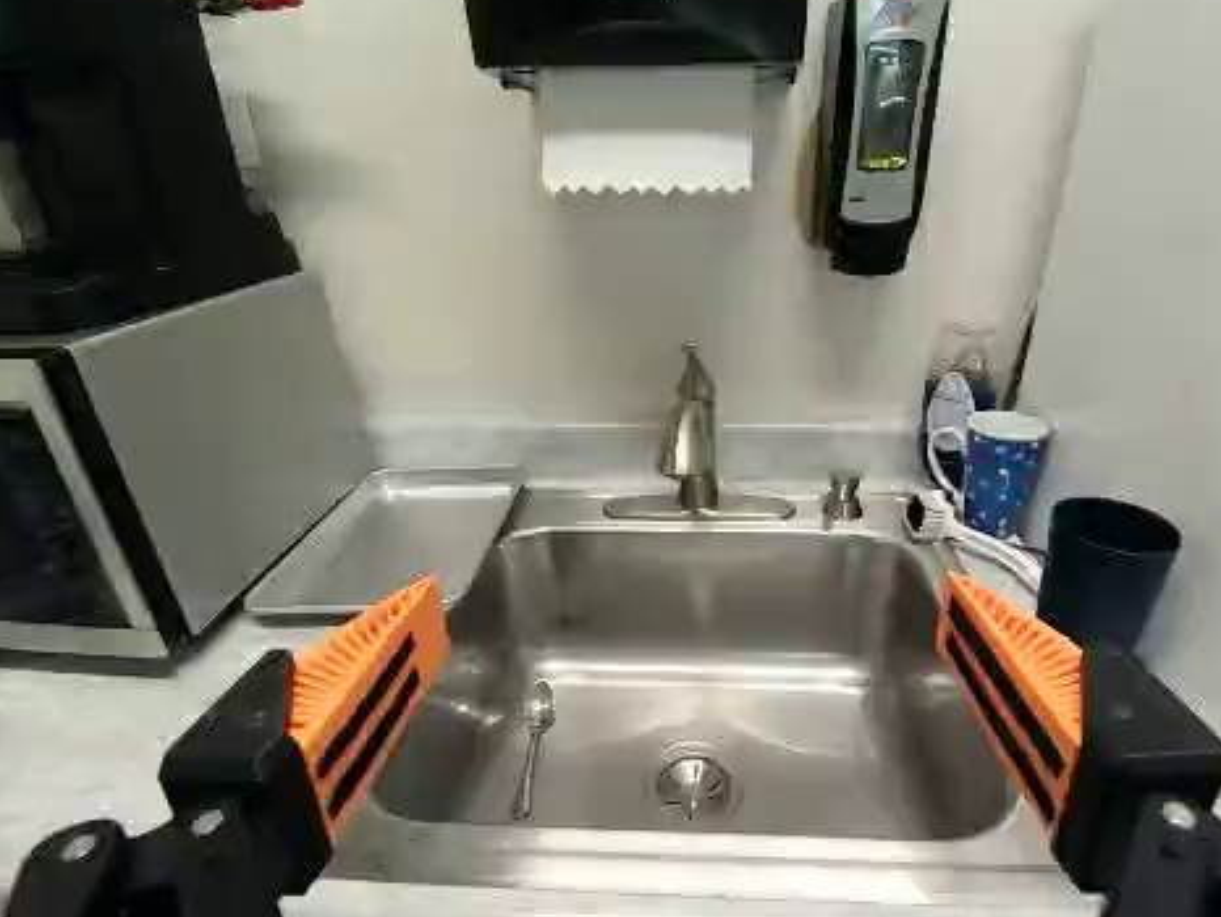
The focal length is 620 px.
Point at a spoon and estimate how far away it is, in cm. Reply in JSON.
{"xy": [533, 755], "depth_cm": 74.3}
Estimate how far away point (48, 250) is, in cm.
58.1
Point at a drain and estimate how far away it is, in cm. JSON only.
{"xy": [698, 782], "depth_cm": 73.6}
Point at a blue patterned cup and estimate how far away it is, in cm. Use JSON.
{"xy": [1007, 472], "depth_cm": 73.3}
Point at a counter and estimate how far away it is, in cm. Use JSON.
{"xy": [58, 803], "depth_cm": 47.8}
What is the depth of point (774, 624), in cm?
84.8
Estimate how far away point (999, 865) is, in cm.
42.7
